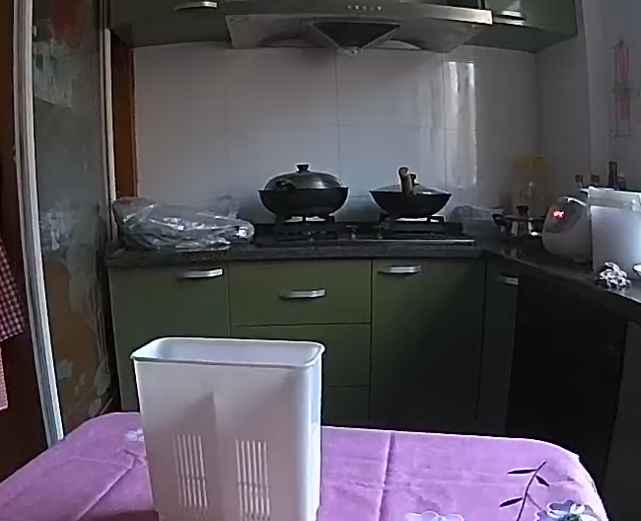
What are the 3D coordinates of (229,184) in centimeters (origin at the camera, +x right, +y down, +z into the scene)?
(-36.4, -31.7, 245.5)

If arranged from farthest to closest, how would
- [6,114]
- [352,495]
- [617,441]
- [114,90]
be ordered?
[114,90]
[6,114]
[617,441]
[352,495]

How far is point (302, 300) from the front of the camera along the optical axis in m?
2.004

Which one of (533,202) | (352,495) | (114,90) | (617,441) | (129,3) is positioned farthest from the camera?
(533,202)

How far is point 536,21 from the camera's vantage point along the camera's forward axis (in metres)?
2.109

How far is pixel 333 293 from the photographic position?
6.585 feet

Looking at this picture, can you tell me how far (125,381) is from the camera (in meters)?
1.999

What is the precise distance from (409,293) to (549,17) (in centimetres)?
122.9

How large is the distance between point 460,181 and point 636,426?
1.600 meters

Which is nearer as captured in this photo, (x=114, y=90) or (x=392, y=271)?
(x=392, y=271)

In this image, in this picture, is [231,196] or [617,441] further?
[231,196]

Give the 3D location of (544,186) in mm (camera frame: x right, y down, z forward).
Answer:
(953, -344, 2467)

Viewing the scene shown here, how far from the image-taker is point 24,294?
1.358 metres

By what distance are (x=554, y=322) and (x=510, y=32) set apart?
1.290 metres

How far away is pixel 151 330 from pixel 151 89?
1.054 metres

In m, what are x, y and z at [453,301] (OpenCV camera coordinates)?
(0.450, 0.129, 2.030)

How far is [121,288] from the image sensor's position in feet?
6.407

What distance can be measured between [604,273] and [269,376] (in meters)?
1.090

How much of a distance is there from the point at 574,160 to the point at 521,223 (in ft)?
1.147

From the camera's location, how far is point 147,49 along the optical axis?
238.8 centimetres

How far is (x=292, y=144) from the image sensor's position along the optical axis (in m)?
2.467

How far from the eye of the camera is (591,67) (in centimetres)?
208.7
